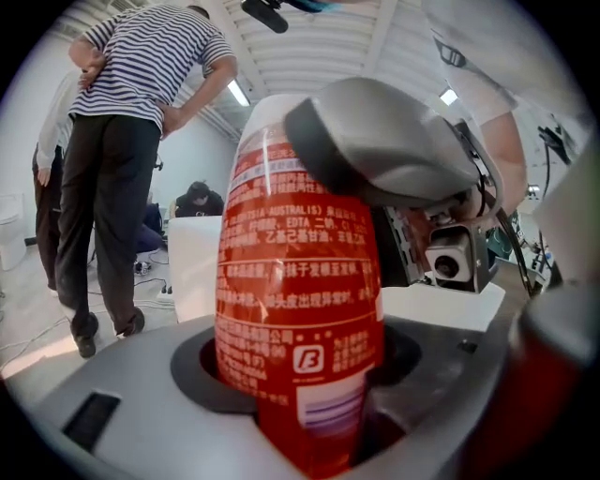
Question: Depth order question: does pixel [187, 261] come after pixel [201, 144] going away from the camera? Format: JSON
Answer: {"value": false}

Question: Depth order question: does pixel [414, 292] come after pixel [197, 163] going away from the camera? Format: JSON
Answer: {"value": false}

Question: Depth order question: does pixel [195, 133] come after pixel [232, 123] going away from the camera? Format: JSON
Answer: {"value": false}

